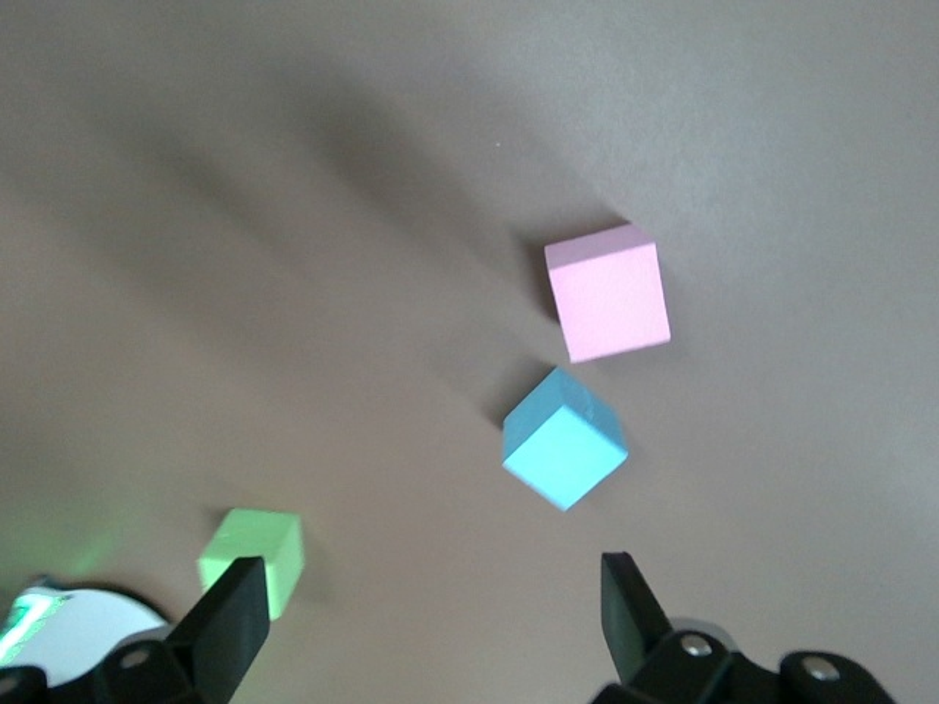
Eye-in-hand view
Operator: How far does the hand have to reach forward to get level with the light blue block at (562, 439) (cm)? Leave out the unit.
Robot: 20.5
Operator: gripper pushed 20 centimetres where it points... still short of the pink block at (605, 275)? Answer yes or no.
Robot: no
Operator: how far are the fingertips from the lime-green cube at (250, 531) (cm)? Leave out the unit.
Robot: 36.8
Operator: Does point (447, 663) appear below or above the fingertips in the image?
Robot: below
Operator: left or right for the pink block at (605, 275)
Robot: right
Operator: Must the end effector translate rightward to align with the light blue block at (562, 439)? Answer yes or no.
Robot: yes
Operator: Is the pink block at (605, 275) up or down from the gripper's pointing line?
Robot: up
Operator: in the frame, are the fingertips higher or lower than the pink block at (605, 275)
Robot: lower
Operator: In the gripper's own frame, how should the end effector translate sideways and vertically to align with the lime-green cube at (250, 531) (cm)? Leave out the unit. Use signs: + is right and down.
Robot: (-17.4, 12.5)
